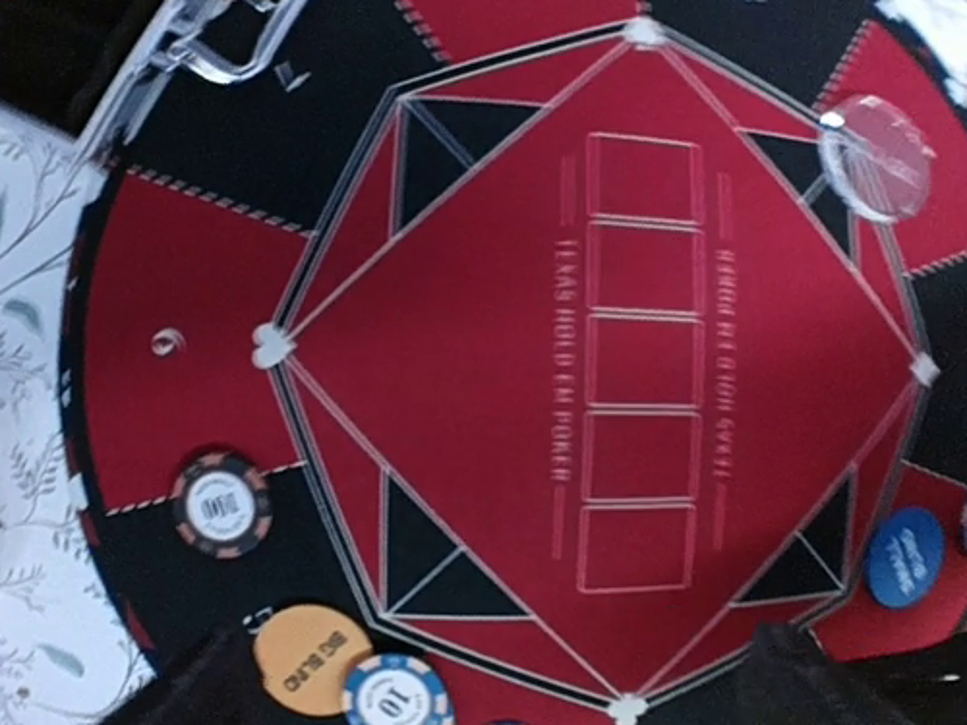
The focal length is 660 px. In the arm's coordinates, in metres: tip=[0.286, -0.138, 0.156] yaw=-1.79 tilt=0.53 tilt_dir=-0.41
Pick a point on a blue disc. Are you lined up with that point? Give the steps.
Blue disc: pixel (906, 550)
Going straight down, the gripper lands at: (458, 498)
Offset right in the image ≈ 0.206 m
Offset up in the image ≈ -0.038 m
Image right, in the arm's axes = (cos(yaw), sin(yaw)) = (cos(-1.79), sin(-1.79)) = (-0.217, -0.976)
Image up, in the arm's axes = (-sin(yaw), cos(yaw)) = (0.976, -0.217)
Move = offset right · image right + offset up · image up = 0.206 · (-0.217, -0.976) + (-0.038) · (0.976, -0.217) = (-0.082, -0.193) m
Goal = tip + move = (0.286, -0.138) + (-0.082, -0.193) = (0.204, -0.331) m
Distance to move = √((-0.082)² + (-0.193)²) = 0.210 m
Lined up (within 0.02 m)? 0.210 ≥ 0.02, so no
